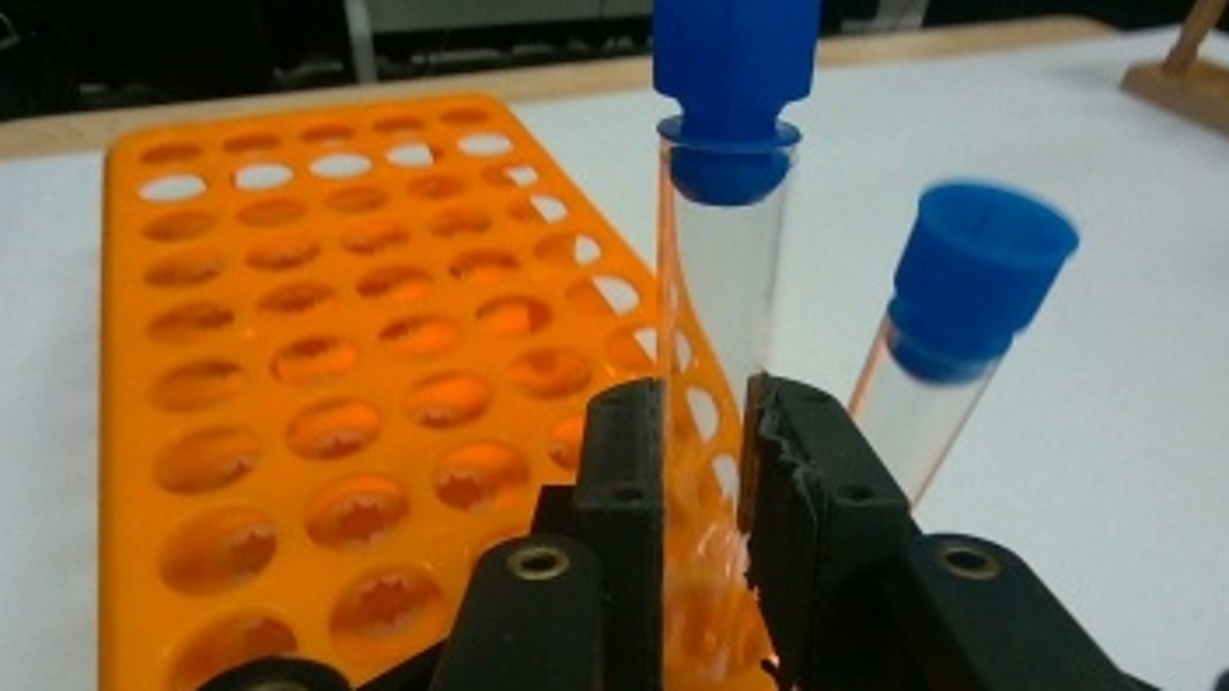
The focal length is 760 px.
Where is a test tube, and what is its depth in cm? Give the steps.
Position in the image: (993, 242)
Opposite edges: (866, 439), (1017, 192)
Size in the image = sqrt((1017 - 866)**2 + (439 - 192)**2) = 289 px
Physical size ~ 3.2 cm
Distance = focal length * physical size / size in the image = 760 * 3.2 / 289 = 8.4 cm
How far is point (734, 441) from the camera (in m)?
0.084
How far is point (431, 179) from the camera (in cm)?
22.6
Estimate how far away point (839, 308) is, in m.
0.276
